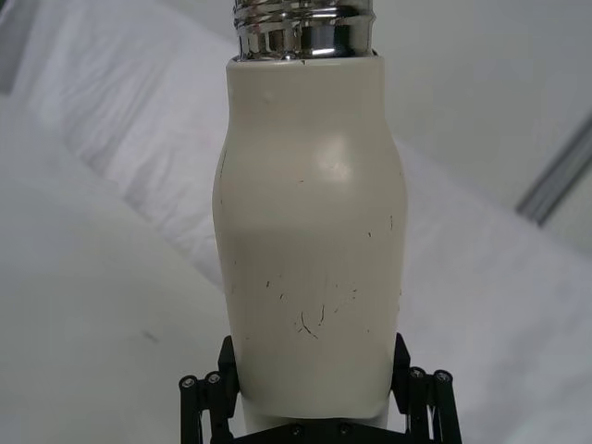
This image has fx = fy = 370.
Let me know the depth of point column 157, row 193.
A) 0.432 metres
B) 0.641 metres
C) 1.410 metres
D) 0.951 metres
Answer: B
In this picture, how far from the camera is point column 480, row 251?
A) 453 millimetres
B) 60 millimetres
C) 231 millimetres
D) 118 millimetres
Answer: A
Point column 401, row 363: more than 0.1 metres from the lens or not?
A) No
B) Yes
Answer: B
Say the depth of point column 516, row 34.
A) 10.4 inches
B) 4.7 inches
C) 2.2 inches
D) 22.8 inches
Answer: D
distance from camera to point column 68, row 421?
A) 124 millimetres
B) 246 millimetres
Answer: B
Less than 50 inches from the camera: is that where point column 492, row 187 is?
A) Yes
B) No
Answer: A
